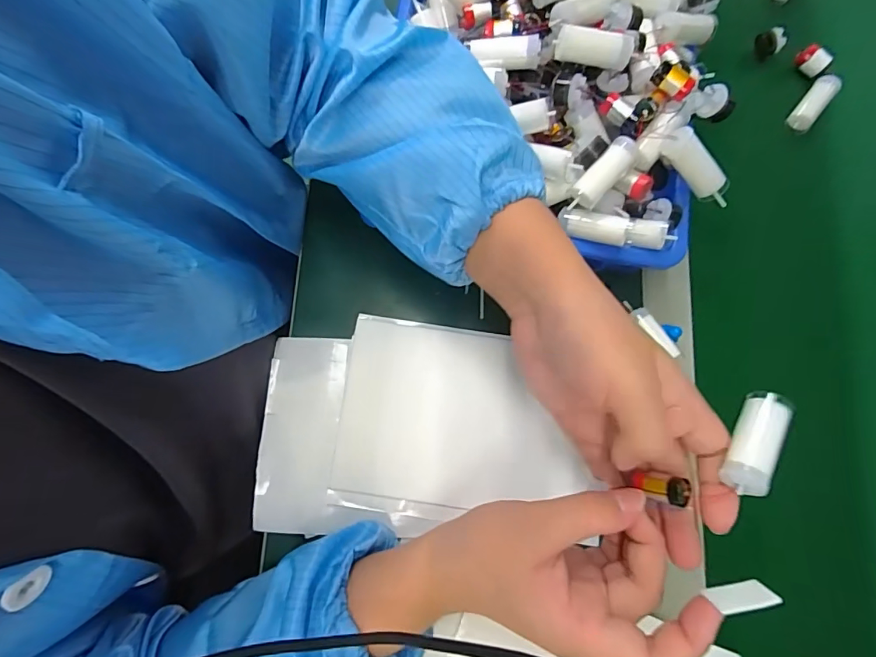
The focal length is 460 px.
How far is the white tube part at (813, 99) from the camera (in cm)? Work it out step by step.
Endpoints: (835, 75), (793, 130)
Physical span ≈ 6.4 cm
Span in pixels = √((835 − 793)² + (130 − 75)²) = 69 px
Distance from the camera = focal length × physical span / span in pixels = 460 × 6.4 / 69 = 42.7 cm
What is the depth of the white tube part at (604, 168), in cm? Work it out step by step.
Endpoints: (632, 139), (572, 205)
Physical span ≈ 6.1 cm
Span in pixels = √((632 − 572)² + (205 − 139)²) = 89 px
Distance from the camera = focal length × physical span / span in pixels = 460 × 6.1 / 89 = 31.5 cm
